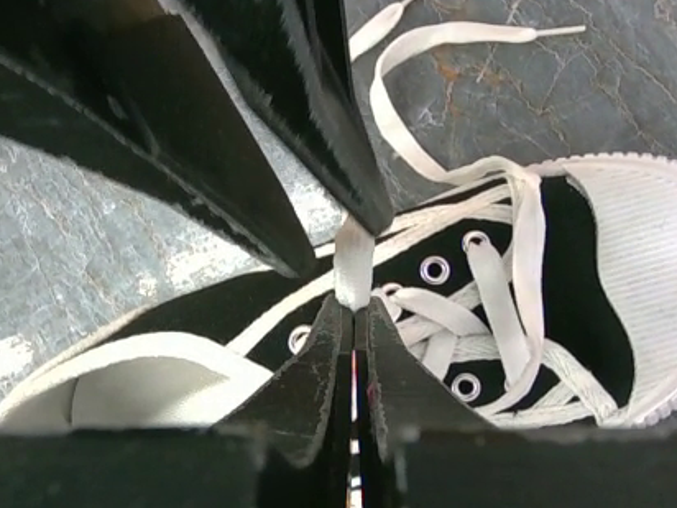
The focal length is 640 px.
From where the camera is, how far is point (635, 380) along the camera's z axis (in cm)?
19.2

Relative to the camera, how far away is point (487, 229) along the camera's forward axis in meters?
0.195

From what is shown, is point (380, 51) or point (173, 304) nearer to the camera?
point (173, 304)

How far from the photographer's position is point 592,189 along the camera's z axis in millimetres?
197

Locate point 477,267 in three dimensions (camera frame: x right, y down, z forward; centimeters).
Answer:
(4.1, 0.4, 18.9)

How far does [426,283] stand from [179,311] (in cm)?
7.5

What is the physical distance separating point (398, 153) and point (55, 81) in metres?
0.173

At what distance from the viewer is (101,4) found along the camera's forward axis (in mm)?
108

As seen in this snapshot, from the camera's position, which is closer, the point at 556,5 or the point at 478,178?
the point at 478,178

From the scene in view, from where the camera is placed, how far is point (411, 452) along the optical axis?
37mm

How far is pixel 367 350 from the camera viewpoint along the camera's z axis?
0.110m

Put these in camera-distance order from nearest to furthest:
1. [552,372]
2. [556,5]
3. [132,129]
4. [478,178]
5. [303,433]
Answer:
[303,433] → [132,129] → [552,372] → [478,178] → [556,5]

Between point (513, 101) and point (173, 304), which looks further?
point (513, 101)

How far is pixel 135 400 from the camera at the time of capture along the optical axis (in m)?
0.231

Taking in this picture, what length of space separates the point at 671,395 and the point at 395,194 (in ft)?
0.394

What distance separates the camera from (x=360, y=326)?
4.93 inches

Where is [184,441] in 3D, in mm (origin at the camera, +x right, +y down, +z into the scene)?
(-8, 10, 35)

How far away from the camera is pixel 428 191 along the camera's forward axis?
250 millimetres

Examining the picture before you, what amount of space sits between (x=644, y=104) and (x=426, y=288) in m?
0.119

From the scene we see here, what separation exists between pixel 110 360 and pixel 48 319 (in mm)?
114

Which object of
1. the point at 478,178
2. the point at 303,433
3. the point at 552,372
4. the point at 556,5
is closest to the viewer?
the point at 303,433

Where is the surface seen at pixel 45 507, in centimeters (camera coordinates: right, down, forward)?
(-1.5, 1.3, 3.3)

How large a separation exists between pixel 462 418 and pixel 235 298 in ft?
0.399
